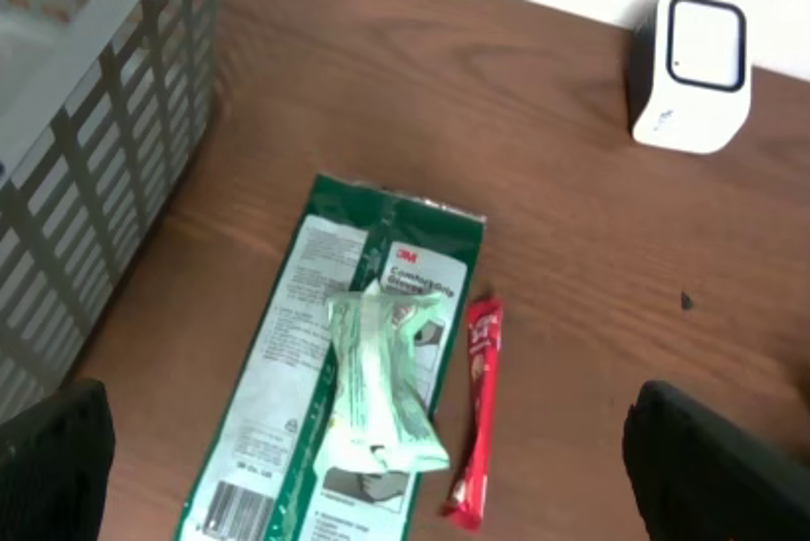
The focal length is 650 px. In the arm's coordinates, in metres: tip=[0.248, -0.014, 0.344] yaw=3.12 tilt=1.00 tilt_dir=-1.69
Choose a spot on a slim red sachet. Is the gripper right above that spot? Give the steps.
Slim red sachet: at (464, 508)
Spot straight below the gripper: (272, 534)
Gap right in the picture ≈ 0.117 m
Gap up in the picture ≈ 0.016 m
Picture right, in the arm's axes = (cos(yaw), sin(yaw)) = (cos(3.12), sin(3.12)) = (-1.000, 0.022)
Picture up, in the arm's axes = (-sin(yaw), cos(yaw)) = (-0.022, -1.000)
Move = gap right × picture right + gap up × picture up = 0.117 × (-1.000, 0.022) + 0.016 × (-0.022, -1.000) = (-0.117, -0.013) m
Target = tip + move = (0.248, -0.014) + (-0.117, -0.013) = (0.131, -0.027) m
Distance to move = √((-0.117)² + (-0.013)²) = 0.118 m
Lined up (within 0.02 m)? 0.118 ≥ 0.02, so no
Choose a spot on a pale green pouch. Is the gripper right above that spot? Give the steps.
Pale green pouch: at (381, 434)
Spot straight below the gripper: (272, 534)
Gap right in the picture ≈ 0.060 m
Gap up in the picture ≈ 0.052 m
Picture right, in the arm's axes = (cos(yaw), sin(yaw)) = (cos(3.12), sin(3.12)) = (-1.000, 0.022)
Picture up, in the arm's axes = (-sin(yaw), cos(yaw)) = (-0.022, -1.000)
Move = gap right × picture right + gap up × picture up = 0.060 × (-1.000, 0.022) + 0.052 × (-0.022, -1.000) = (-0.061, -0.051) m
Target = tip + move = (0.248, -0.014) + (-0.061, -0.051) = (0.187, -0.065) m
Distance to move = √((-0.061)² + (-0.051)²) = 0.080 m
Lined up (within 0.02 m)? 0.080 ≥ 0.02, so no
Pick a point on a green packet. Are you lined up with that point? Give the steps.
Green packet: at (393, 238)
Spot straight below the gripper: (272, 534)
Gap right in the picture ≈ 0.076 m
Gap up in the picture ≈ 0.202 m
Picture right, in the arm's axes = (cos(yaw), sin(yaw)) = (cos(3.12), sin(3.12)) = (-1.000, 0.022)
Picture up, in the arm's axes = (-sin(yaw), cos(yaw)) = (-0.022, -1.000)
Move = gap right × picture right + gap up × picture up = 0.076 × (-1.000, 0.022) + 0.202 × (-0.022, -1.000) = (-0.080, -0.200) m
Target = tip + move = (0.248, -0.014) + (-0.080, -0.200) = (0.168, -0.214) m
Distance to move = √((-0.080)² + (-0.200)²) = 0.215 m
Lined up (within 0.02 m)? 0.215 ≥ 0.02, so no
